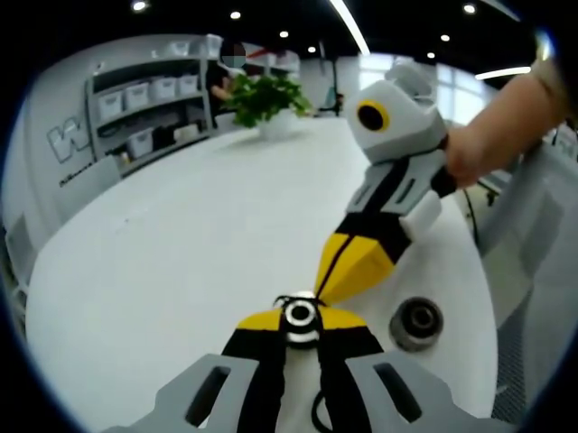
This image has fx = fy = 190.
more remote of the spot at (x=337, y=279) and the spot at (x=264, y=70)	The spot at (x=264, y=70).
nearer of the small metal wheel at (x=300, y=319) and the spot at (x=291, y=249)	The small metal wheel at (x=300, y=319).
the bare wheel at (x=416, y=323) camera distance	10.1 cm.
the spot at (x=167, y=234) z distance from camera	23.9 cm.
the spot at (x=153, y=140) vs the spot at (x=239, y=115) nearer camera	The spot at (x=239, y=115).
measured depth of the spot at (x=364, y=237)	11.6 cm.
